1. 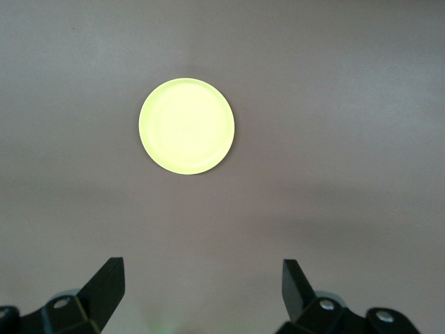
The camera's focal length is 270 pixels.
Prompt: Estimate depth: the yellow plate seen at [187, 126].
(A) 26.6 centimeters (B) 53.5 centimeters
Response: B

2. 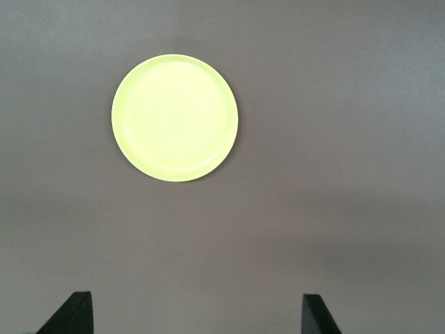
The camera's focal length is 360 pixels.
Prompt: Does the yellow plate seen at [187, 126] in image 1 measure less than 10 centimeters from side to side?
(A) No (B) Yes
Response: A

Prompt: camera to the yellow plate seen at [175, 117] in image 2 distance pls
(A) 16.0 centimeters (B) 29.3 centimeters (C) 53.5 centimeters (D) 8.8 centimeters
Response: C

